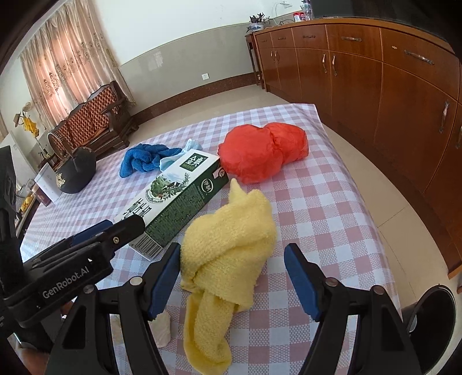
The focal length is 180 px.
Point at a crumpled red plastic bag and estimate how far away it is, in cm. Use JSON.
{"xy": [262, 156], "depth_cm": 17.0}
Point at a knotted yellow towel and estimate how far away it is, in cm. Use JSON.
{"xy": [228, 250], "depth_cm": 10.2}
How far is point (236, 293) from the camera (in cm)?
9.9
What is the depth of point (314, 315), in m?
0.060
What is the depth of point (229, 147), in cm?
17.5
